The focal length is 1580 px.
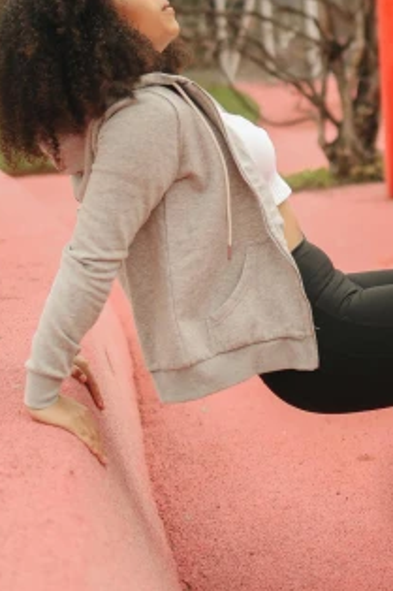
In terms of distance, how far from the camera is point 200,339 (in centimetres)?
311

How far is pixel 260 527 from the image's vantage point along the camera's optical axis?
164 inches

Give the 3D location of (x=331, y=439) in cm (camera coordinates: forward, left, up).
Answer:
(495, -42, -45)

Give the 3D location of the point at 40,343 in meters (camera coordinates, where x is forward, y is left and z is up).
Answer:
(3.00, 0.29, -0.09)

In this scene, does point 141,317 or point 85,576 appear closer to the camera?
point 85,576

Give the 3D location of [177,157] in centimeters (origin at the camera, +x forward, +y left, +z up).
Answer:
(301, 4, 26)

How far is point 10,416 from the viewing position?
3.11m

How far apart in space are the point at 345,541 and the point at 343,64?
8032 millimetres

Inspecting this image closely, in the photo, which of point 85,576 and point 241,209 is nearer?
point 85,576

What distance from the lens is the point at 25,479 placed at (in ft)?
9.00

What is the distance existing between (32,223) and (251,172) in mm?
3532

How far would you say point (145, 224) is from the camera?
3122 mm

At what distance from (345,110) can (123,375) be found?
6.84 m

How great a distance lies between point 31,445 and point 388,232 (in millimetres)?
5573

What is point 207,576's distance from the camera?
3824 mm

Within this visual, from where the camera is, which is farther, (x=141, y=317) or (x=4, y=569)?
(x=141, y=317)

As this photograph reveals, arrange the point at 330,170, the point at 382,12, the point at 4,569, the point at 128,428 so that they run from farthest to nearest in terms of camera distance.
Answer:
the point at 330,170 > the point at 382,12 > the point at 128,428 > the point at 4,569

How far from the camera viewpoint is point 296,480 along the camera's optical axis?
455 centimetres

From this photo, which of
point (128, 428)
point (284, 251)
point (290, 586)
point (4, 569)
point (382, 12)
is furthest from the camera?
point (382, 12)

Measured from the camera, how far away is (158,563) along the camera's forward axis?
125 inches

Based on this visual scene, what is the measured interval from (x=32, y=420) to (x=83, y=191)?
1.49 feet

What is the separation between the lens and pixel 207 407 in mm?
5477

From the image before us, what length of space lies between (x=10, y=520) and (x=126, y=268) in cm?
72
